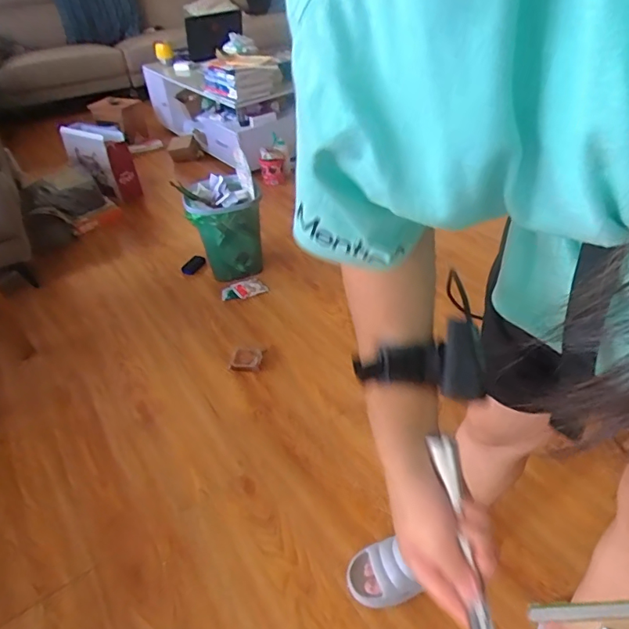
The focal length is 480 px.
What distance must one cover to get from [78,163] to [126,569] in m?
2.06

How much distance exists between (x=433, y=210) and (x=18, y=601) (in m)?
1.19

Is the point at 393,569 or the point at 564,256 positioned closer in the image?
the point at 564,256

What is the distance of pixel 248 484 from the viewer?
3.863 feet

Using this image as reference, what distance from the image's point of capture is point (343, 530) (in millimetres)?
1052

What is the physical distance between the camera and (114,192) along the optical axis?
2459 millimetres

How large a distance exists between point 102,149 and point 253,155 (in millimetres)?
774

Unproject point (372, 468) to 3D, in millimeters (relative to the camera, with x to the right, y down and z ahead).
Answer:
(141, 376, 1176)

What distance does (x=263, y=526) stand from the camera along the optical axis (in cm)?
108.8

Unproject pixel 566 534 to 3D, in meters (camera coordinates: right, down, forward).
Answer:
(0.526, 0.459, 1.002)

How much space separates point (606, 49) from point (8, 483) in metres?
1.48

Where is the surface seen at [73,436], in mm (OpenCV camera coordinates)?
(-671, 340, 1342)

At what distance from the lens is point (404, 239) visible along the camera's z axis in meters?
0.36

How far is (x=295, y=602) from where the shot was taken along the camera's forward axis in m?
0.97

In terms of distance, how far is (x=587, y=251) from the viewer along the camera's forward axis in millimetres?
341

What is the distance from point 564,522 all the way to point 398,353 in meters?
0.87

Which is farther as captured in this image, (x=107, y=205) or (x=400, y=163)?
(x=107, y=205)

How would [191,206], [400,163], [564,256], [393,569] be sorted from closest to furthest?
[400,163], [564,256], [393,569], [191,206]

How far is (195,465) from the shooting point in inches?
49.16

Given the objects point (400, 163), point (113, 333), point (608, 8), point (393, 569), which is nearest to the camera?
point (608, 8)

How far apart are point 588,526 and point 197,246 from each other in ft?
6.23

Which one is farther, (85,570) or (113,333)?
(113,333)

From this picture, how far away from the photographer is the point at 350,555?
39.25 inches
